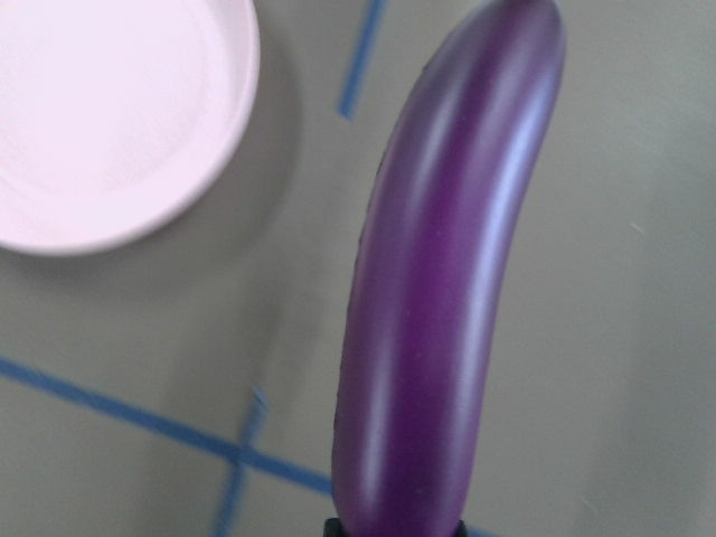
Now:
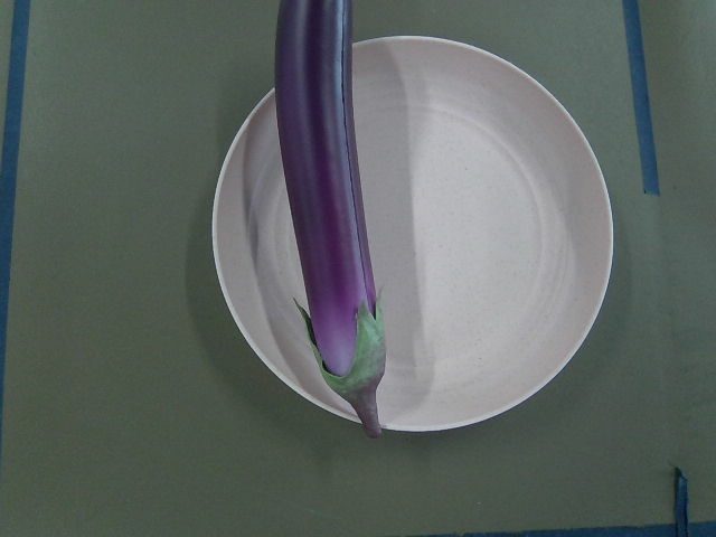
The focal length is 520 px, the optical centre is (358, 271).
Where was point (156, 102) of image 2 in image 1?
out of view
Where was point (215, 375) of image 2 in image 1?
out of view
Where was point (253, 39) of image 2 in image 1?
out of view
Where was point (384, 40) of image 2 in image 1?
out of view
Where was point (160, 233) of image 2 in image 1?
out of view
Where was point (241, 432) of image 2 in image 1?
out of view
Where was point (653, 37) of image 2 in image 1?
out of view
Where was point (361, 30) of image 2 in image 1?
out of view
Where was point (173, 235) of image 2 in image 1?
out of view
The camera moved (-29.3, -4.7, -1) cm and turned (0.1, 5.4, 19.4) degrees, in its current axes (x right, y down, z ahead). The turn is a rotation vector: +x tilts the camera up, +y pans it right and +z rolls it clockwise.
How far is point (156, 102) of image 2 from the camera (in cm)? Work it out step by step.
Match in image 1: out of view, so can't triangulate
Depth ≈ 32.8 cm
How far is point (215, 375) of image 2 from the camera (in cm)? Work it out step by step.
Match in image 1: out of view, so can't triangulate
Depth ≈ 30.7 cm
